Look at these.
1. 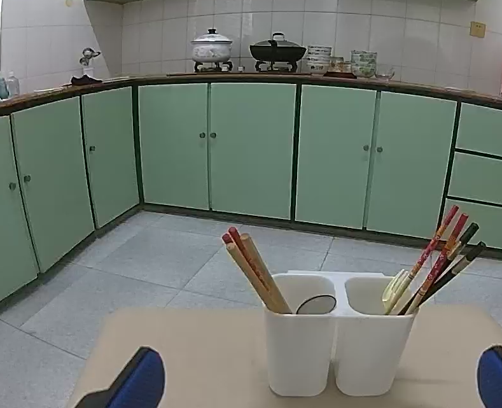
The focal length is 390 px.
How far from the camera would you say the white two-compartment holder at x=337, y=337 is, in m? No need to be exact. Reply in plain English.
From where the picture was taken, the white two-compartment holder at x=337, y=337 is about 0.3 m away.
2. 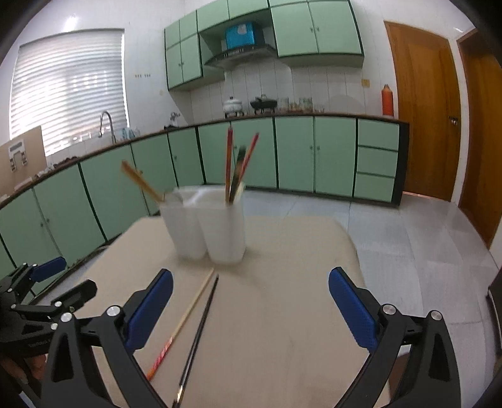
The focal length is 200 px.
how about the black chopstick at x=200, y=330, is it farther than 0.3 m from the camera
no
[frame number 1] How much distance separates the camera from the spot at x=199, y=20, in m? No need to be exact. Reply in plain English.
From the look of it, the spot at x=199, y=20 is 2.3 m from the camera.
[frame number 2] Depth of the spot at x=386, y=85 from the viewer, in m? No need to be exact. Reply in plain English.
In camera coordinates, the spot at x=386, y=85 has a depth of 1.2 m.
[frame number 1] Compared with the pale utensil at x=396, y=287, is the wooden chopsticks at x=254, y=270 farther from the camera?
no
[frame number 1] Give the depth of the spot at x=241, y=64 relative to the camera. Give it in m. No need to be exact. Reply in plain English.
The z-distance from the camera to the spot at x=241, y=64 is 2.3 m.
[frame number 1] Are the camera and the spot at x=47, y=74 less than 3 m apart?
yes
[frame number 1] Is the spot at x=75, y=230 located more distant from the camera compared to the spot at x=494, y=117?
yes
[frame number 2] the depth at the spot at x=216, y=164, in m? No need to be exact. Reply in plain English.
The distance from the camera to the spot at x=216, y=164 is 2.1 m.
